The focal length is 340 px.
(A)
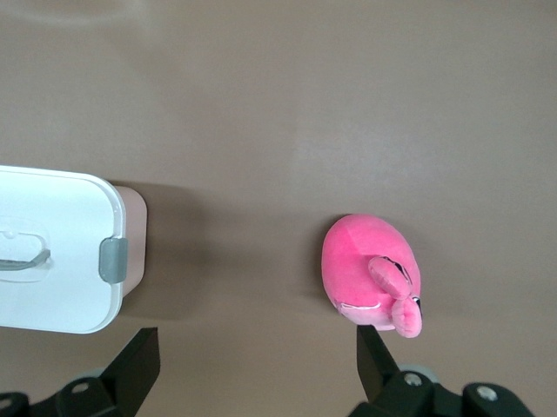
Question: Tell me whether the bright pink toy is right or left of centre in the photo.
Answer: right

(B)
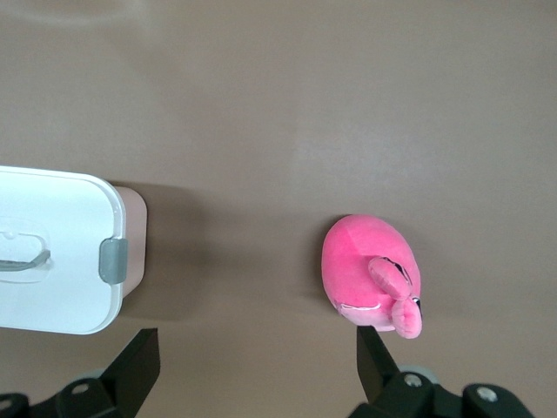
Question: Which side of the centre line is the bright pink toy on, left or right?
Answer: right

